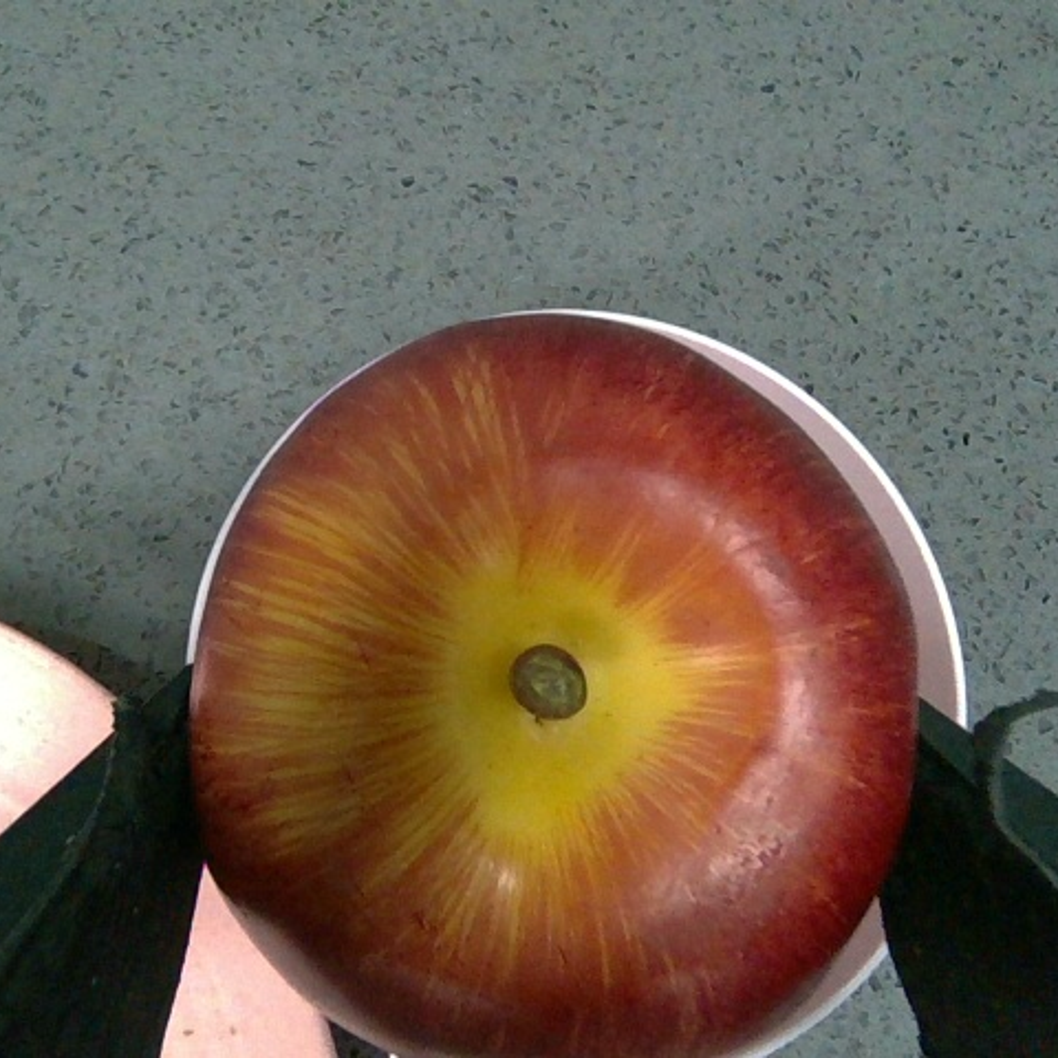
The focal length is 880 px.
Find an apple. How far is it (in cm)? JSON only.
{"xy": [556, 684], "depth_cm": 7.4}
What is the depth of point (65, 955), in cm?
6.4
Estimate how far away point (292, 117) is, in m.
0.212
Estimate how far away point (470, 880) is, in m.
0.074
